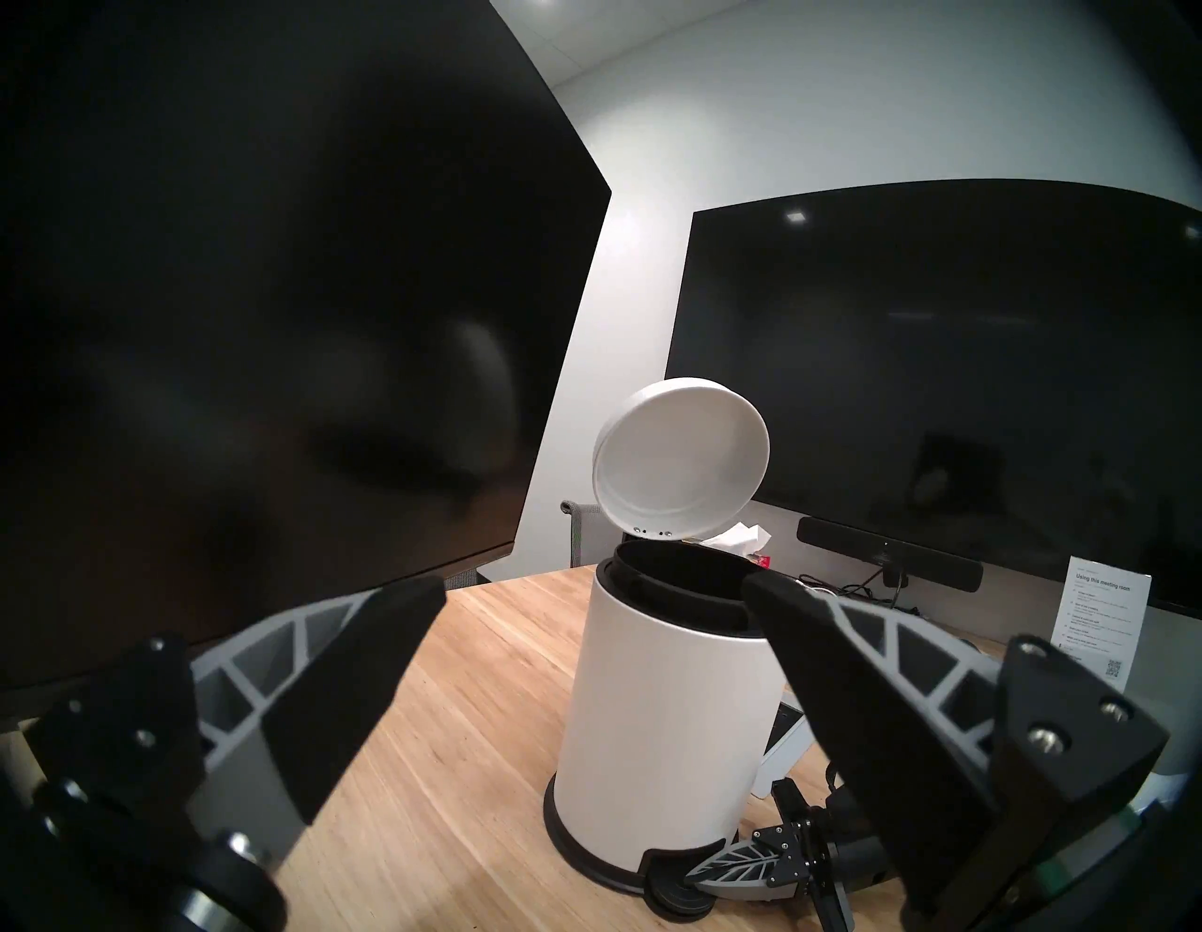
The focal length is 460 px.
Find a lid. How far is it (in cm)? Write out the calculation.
Location: (682, 448)
Endpoints: (593, 458), (768, 458)
Apparent span = 768 − 593 = 175 px
Real span ≈ 17.4 cm
Depth = focal length × real span ÷ apparent span = 460 × 17.4 ÷ 175 = 45.7 cm
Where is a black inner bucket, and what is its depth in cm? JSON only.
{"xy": [661, 587], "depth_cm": 30.6}
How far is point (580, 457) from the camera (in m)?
2.035
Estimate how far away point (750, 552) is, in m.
1.023
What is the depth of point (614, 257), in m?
1.965
